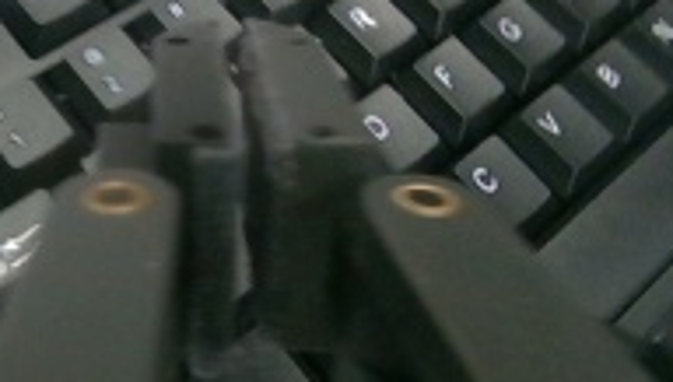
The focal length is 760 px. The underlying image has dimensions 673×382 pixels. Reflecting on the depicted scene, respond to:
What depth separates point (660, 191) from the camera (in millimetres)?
152

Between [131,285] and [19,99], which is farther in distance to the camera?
[19,99]

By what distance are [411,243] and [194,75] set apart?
0.037 metres

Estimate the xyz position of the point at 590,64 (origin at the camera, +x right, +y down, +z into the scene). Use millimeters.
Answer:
(47, -25, 159)

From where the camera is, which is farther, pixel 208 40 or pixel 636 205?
pixel 636 205

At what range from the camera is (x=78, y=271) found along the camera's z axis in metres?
0.063

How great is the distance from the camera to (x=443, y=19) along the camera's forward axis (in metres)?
0.154

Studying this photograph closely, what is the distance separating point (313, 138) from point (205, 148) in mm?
12

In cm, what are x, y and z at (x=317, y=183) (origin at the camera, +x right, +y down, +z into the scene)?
(-0.2, -0.1, 8.3)

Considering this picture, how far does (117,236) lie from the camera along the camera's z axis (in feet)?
0.224

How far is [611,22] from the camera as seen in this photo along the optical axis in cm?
16.9

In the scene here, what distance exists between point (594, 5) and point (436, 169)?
5.2 centimetres

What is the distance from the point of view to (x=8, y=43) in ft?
0.419

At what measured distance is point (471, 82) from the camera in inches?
5.82

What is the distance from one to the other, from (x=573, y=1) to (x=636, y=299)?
6.0 cm

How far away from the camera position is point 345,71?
14.2 cm

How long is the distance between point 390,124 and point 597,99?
0.044 m

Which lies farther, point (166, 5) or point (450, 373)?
point (166, 5)

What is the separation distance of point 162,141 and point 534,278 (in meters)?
0.039

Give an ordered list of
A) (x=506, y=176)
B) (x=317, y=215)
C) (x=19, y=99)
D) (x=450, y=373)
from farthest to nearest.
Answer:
1. (x=506, y=176)
2. (x=19, y=99)
3. (x=317, y=215)
4. (x=450, y=373)

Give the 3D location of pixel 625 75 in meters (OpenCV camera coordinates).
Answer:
(0.054, -0.023, 0.160)

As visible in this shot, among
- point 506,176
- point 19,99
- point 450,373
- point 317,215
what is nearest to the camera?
point 450,373

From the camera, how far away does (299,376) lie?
11.6 centimetres
